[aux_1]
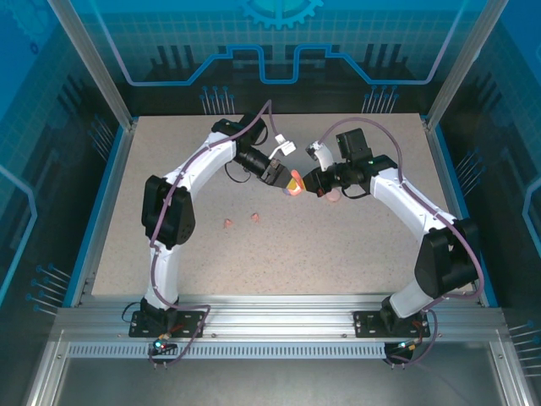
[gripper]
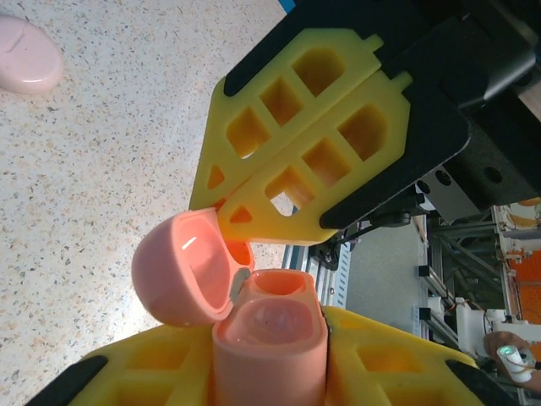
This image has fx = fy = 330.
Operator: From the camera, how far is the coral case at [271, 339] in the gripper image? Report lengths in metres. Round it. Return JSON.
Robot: {"answer_m": 0.06}
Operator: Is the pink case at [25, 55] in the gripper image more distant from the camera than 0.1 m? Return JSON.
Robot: {"answer": true}
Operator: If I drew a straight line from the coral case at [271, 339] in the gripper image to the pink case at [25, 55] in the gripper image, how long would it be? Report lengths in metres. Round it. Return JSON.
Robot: {"answer_m": 0.25}
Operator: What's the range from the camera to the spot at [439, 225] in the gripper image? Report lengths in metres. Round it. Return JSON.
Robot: {"answer_m": 3.45}
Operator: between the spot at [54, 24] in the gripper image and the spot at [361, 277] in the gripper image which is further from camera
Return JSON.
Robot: {"answer": "spot at [361, 277] in the gripper image"}
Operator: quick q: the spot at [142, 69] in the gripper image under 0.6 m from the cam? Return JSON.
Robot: {"answer": true}
